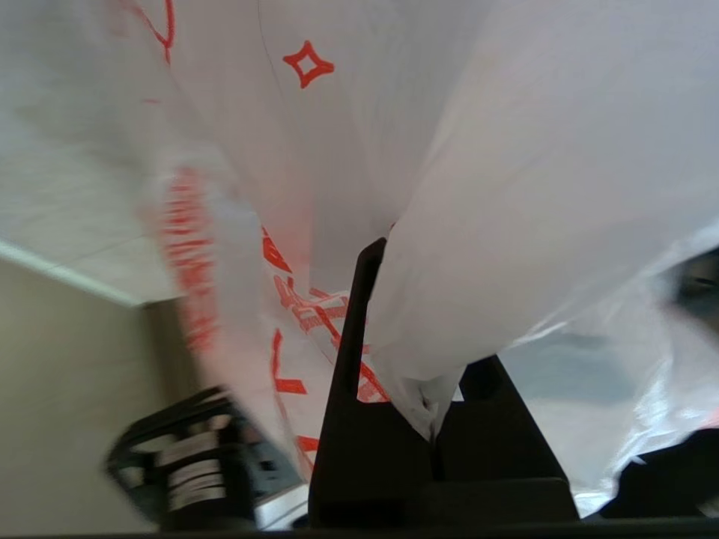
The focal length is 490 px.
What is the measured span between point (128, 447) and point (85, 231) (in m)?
0.498

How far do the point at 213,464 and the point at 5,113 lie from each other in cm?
48.3

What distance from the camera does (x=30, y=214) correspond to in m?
0.715

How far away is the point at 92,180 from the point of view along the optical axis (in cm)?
70.3

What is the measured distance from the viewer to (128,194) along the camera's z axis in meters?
0.754

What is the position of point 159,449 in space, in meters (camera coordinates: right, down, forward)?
(-0.176, 0.158, 0.421)

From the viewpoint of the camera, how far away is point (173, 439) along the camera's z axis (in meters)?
0.424

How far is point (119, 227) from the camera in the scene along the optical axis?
814 mm

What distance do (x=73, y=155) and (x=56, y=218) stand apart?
0.141m

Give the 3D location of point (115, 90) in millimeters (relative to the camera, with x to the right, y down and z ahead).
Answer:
(-300, -220, 596)

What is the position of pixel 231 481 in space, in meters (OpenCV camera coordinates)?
(-0.109, 0.181, 0.410)

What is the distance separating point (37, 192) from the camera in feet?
2.247

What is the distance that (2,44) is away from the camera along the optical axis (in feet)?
1.657

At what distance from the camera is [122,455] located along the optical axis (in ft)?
1.376

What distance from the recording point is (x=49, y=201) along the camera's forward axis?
27.90 inches
